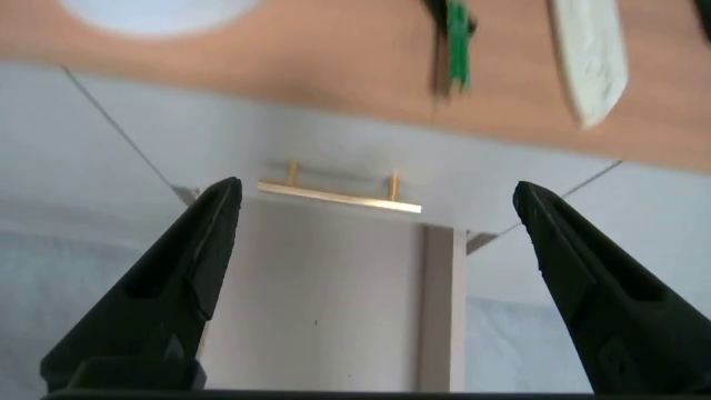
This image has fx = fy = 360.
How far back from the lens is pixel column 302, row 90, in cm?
24.0
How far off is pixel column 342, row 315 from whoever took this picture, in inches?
22.6
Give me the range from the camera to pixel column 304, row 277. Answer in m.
0.589
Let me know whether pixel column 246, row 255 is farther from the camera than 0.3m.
Yes
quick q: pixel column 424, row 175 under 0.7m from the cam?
Yes
